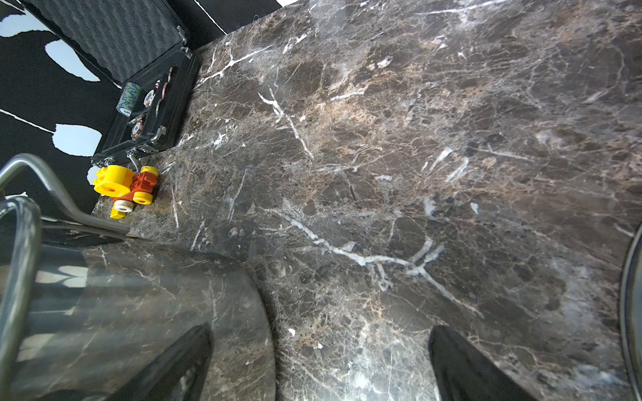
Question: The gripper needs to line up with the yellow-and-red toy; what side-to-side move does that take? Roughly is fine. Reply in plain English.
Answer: The lateral offset of the yellow-and-red toy from the gripper fingertips is 0.33 m left.

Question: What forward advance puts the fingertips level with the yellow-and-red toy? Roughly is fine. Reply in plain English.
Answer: The remaining forward travel before the fingers are even with the yellow-and-red toy is 0.28 m.

